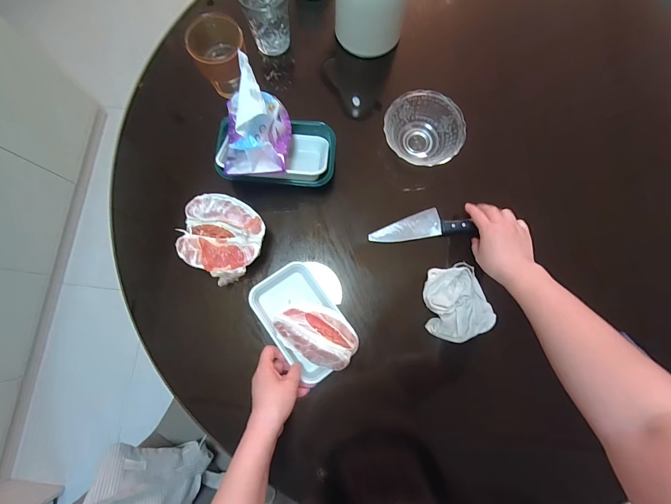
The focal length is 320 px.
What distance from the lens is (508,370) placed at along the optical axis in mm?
591

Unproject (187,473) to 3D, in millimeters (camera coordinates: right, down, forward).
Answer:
(-300, 447, 643)

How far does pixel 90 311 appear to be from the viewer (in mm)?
1367

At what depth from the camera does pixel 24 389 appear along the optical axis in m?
1.194

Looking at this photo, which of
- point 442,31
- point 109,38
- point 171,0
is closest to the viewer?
point 442,31

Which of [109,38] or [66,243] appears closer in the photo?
[66,243]

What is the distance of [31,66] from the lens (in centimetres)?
114.6

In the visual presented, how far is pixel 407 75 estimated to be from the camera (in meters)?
0.735

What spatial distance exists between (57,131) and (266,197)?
1214mm

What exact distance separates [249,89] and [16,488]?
1575mm

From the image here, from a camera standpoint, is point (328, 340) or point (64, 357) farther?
point (64, 357)

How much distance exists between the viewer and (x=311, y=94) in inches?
33.40

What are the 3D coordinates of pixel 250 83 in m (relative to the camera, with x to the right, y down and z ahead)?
(-0.111, -0.220, 0.416)

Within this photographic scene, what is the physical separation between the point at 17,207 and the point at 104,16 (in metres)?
1.166

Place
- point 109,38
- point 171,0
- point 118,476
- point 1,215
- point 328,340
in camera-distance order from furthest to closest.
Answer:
point 171,0 → point 109,38 → point 1,215 → point 118,476 → point 328,340

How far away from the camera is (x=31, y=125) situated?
44.78 inches

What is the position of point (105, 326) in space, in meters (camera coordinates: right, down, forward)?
(-1.022, 0.329, 1.411)

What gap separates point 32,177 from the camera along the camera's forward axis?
3.904ft

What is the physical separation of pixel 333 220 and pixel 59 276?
53.07 inches

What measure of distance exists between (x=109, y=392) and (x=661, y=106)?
202.8 centimetres

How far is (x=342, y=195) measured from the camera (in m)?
0.575

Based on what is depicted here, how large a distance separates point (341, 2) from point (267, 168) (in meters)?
0.344
